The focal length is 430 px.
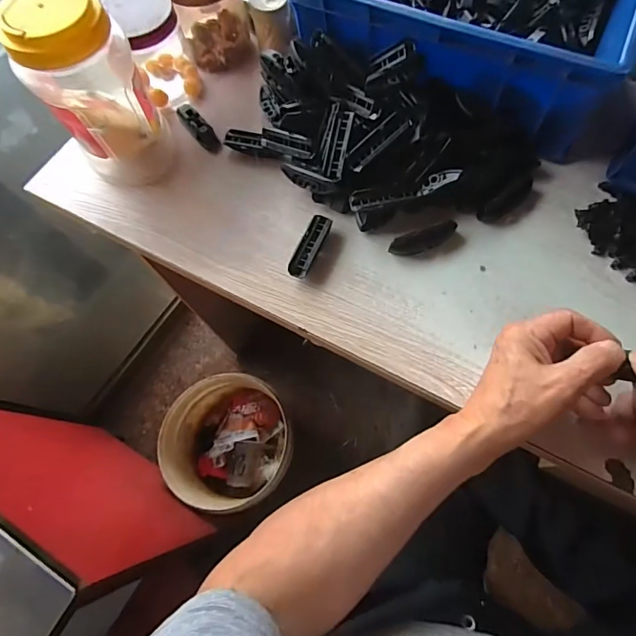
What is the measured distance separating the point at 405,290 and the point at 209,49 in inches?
15.81

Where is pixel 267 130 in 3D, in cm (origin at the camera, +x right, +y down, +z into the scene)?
(-5.4, -20.8, 46.5)

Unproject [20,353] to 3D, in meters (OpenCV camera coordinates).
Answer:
(-0.721, 0.078, 1.119)

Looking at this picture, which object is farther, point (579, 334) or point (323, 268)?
point (323, 268)

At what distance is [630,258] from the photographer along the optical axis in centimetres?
40.8

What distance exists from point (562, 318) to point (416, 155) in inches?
8.06

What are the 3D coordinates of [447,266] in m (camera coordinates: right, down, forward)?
(0.134, -0.055, 0.430)

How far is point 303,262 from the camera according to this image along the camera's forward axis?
0.427m

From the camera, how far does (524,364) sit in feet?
1.025

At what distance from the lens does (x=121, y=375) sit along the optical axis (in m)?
1.150

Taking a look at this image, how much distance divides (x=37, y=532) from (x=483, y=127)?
655 mm

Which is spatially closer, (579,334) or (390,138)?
(579,334)

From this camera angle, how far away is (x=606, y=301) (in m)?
0.401

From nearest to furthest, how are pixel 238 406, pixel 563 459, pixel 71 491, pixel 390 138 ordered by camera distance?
pixel 563 459
pixel 390 138
pixel 71 491
pixel 238 406

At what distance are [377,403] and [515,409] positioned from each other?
833 mm

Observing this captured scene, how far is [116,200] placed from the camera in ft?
1.593

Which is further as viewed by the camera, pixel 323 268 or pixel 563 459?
pixel 323 268

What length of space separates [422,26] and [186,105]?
291mm

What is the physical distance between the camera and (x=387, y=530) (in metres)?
0.325

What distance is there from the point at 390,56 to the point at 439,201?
15.9 centimetres

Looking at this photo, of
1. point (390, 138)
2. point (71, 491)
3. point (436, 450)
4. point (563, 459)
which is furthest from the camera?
point (71, 491)

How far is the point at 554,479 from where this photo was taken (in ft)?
1.653

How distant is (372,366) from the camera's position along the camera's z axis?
15.99 inches
